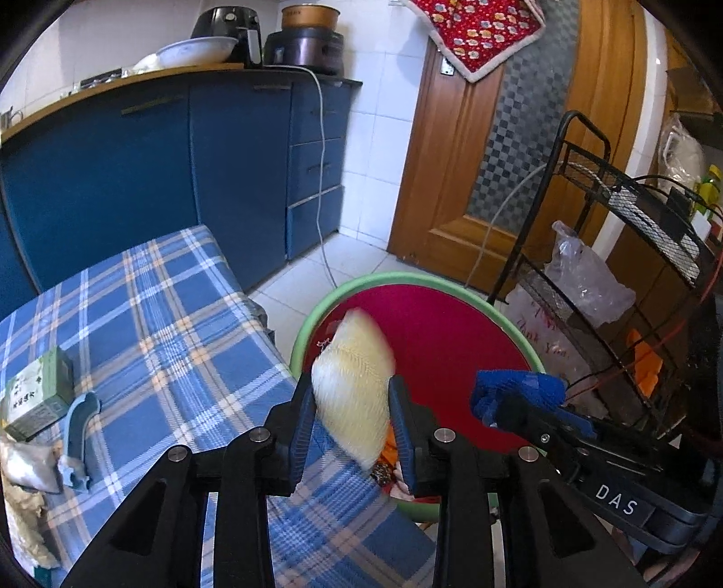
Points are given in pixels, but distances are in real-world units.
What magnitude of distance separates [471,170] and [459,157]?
0.221ft

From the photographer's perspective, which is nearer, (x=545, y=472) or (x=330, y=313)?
(x=545, y=472)

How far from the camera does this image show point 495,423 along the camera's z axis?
142 mm

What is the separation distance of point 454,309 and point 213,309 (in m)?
0.255

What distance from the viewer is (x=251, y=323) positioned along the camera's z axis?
208 millimetres

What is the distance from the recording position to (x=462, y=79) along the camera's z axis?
68.7 cm

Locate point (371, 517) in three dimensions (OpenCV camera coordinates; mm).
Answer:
(8, 111, 119)

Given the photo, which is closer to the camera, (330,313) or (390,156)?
(330,313)

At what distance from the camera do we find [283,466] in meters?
0.068

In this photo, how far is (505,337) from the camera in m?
0.278

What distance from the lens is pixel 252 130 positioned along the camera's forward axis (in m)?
0.642

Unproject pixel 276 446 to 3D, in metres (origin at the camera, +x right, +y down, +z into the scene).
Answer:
(-0.024, 0.041, 0.074)

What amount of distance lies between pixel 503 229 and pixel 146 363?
1.187 metres

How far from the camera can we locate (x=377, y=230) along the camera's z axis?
1327 mm

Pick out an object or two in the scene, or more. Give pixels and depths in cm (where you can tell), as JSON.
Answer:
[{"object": "black wire rack", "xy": [633, 253]}, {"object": "crumpled silvery wrapper", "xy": [27, 462]}, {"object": "small green box", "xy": [39, 391]}, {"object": "wooden door", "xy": [461, 181], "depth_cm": 94.8}, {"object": "bin", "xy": [316, 312], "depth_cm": 25.0}, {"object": "counter", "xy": [149, 326], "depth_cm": 18.9}]

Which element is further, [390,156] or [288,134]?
[390,156]

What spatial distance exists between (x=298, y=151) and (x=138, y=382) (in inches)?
36.90

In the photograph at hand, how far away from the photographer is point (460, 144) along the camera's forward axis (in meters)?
0.855
